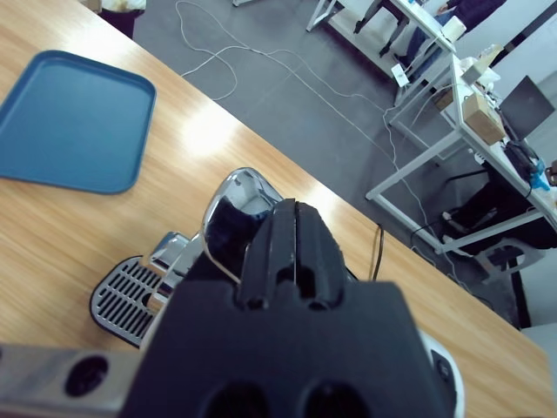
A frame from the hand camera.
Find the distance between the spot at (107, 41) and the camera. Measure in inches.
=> 17.1 in
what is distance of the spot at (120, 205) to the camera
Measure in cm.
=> 32.8 cm
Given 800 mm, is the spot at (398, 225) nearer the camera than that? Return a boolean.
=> false
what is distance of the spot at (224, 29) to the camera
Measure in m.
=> 2.006 m
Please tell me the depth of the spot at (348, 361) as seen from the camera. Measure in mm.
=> 45 mm
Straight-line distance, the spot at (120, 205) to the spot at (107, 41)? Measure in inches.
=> 12.7 in
